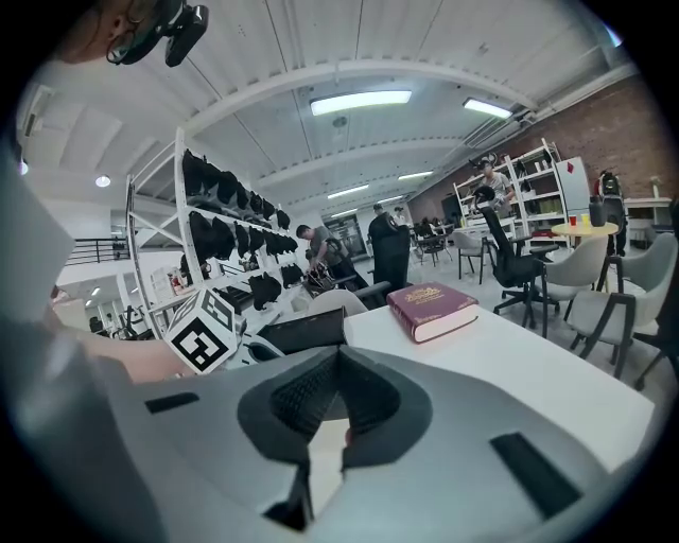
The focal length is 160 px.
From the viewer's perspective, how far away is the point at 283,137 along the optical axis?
6.282 feet

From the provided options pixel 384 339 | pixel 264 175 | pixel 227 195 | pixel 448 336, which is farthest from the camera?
pixel 264 175

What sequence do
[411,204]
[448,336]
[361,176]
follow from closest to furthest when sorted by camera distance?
[448,336] → [361,176] → [411,204]

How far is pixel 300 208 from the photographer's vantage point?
4.271m

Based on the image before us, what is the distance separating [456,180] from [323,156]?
384.0 cm

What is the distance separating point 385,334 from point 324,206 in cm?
439.8

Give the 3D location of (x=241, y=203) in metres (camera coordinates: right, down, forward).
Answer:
(-0.823, -0.555, 1.161)

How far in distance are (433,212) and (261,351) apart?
5494 mm

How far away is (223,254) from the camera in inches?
31.33

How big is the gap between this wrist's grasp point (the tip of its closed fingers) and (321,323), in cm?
27.5

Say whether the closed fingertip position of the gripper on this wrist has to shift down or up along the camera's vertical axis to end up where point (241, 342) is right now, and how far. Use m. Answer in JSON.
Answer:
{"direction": "down", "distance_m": 0.057}

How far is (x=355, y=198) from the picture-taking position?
14.045 feet

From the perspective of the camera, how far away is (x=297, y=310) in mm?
2949

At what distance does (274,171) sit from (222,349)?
3.475 metres

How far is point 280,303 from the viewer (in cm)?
142.7

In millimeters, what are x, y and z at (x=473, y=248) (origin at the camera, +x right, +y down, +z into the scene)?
(1817, -279, 1791)

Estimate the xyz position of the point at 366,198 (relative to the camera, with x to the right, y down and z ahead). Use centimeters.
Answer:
(76.1, -200.4, 429.6)

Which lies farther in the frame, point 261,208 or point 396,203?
point 396,203

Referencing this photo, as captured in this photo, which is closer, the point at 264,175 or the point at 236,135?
the point at 236,135

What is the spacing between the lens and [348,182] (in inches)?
162.90

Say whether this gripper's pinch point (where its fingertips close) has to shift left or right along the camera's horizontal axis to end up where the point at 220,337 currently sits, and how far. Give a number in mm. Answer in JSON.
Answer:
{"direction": "left", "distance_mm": 125}

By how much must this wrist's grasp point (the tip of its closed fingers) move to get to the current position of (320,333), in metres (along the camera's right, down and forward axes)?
(-0.033, 0.084, 0.219)

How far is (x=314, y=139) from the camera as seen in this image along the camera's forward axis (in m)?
2.177

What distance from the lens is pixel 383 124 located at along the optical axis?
2121mm

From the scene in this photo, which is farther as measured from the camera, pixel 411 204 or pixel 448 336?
pixel 411 204

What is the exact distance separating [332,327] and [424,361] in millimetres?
195

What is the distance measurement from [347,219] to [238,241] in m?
3.730
